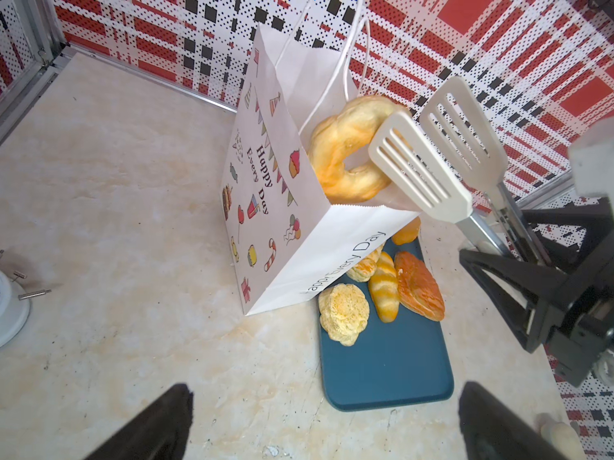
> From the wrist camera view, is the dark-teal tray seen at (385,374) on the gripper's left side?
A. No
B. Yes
A. No
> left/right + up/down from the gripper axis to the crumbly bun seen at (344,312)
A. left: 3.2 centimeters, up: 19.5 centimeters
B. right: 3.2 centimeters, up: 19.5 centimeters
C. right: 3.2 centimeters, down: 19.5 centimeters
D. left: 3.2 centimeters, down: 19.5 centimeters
C. right: 3.2 centimeters, down: 19.5 centimeters
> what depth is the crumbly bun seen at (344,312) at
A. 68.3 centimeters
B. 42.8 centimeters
B. 42.8 centimeters
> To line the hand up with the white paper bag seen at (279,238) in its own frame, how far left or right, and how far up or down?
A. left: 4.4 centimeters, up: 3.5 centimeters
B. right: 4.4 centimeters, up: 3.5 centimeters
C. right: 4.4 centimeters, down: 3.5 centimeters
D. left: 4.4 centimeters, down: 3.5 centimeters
D. left: 4.4 centimeters, down: 3.5 centimeters
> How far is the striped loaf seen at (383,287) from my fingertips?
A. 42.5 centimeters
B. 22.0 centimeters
A. 42.5 centimeters
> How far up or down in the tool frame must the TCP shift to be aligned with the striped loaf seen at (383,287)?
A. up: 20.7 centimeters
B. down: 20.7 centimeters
B. down: 20.7 centimeters
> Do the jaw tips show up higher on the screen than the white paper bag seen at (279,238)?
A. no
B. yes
A. no
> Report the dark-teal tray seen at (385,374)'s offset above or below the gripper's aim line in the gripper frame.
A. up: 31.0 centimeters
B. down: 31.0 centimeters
B. down: 31.0 centimeters
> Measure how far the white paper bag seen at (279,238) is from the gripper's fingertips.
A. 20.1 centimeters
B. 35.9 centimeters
A. 20.1 centimeters
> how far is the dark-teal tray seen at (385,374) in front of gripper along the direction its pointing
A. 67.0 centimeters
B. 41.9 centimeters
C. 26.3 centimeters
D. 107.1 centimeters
C. 26.3 centimeters
